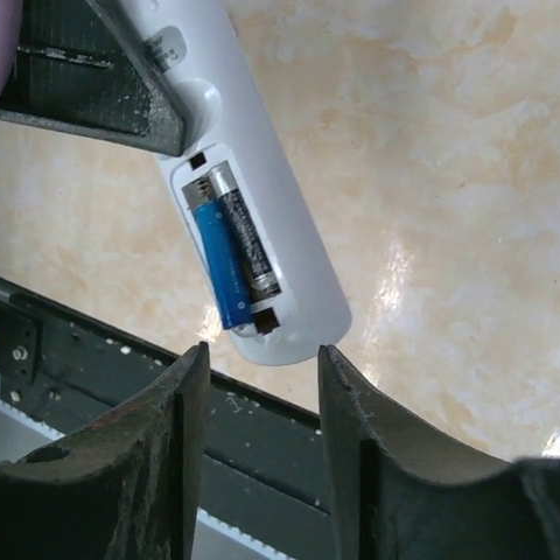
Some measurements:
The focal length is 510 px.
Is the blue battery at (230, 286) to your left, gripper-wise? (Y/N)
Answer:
Y
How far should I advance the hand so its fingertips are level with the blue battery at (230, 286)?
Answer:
2.2 centimetres more.
